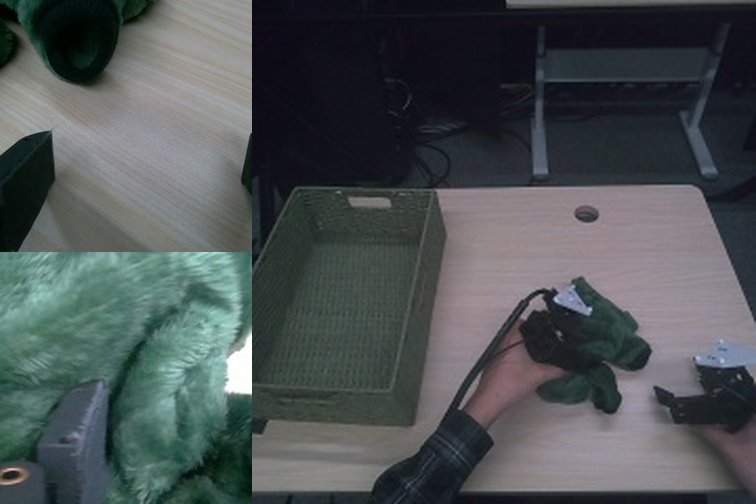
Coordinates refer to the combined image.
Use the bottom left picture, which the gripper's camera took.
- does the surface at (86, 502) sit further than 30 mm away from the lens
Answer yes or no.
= yes
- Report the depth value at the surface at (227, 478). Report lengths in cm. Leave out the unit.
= 10.6
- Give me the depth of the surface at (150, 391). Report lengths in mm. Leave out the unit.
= 112
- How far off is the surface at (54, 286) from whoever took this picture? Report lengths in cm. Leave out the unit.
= 11.1
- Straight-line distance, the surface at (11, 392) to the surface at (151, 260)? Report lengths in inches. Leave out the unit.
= 2.1
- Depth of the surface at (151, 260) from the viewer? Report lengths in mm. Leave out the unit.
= 111
